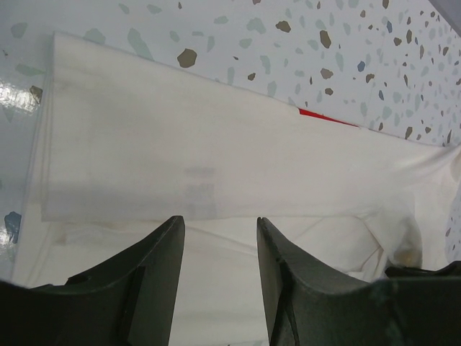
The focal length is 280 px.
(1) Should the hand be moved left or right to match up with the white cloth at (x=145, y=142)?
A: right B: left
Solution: B
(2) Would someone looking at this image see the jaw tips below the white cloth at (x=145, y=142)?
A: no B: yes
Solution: B
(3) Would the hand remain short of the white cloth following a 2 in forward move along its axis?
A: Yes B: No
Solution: A
